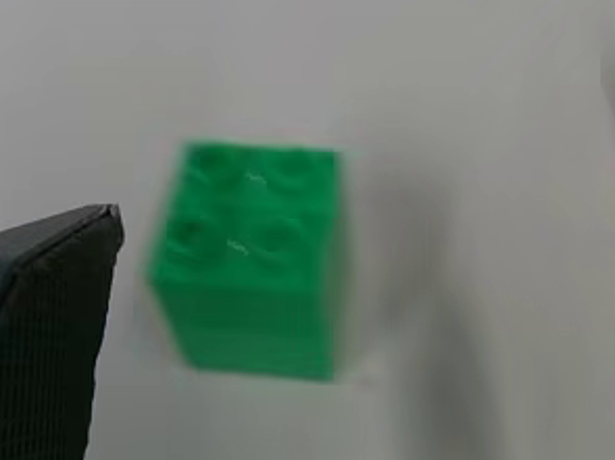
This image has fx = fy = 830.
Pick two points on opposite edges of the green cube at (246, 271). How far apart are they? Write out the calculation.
Physical span ~ 4.5 cm
Opposite edges: (241, 374), (253, 145)
Span in pixels = sqrt((253 - 241)**2 + (374 - 145)**2) = 229 px
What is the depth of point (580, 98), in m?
0.203
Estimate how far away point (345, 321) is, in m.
0.171
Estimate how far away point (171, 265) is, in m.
0.146
